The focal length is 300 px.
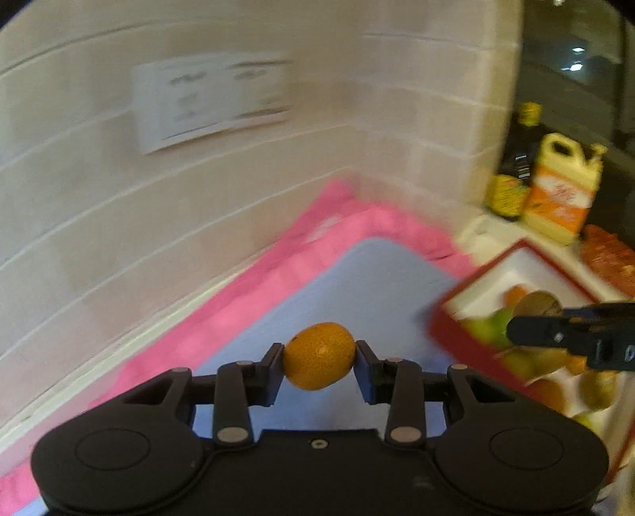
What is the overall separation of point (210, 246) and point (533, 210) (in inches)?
24.52

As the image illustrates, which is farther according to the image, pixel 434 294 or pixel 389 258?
pixel 389 258

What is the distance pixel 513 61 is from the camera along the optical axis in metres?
0.33

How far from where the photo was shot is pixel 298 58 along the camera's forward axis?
0.931ft

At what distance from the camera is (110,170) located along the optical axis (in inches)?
7.84

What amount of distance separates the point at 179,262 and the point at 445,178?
363 millimetres

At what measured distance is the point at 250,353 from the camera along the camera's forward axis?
0.31 m

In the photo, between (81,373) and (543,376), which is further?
(543,376)

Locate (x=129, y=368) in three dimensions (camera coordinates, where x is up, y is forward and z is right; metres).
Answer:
(-0.104, 0.276, -0.213)

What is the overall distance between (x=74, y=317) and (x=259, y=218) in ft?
0.84

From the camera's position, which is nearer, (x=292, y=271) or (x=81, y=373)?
(x=81, y=373)

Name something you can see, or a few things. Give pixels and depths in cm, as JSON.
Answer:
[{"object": "paper notice", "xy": [210, 103], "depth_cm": 23.7}, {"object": "pink cloth", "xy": [277, 270], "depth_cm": 38.1}, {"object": "pale blue mat", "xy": [369, 286], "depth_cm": 39.4}, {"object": "tray", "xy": [449, 326], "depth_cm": 30.2}, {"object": "small orange fruit", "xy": [319, 355], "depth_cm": 12.9}, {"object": "dark bottle", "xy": [516, 166], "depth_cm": 48.0}]

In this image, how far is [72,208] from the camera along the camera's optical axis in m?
0.18

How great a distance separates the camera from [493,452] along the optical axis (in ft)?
0.16

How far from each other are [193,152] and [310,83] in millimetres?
177

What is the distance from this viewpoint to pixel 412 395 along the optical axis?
78 mm

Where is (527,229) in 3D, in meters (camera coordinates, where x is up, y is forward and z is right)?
(0.105, 0.529, 0.460)

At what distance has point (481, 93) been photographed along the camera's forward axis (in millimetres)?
274
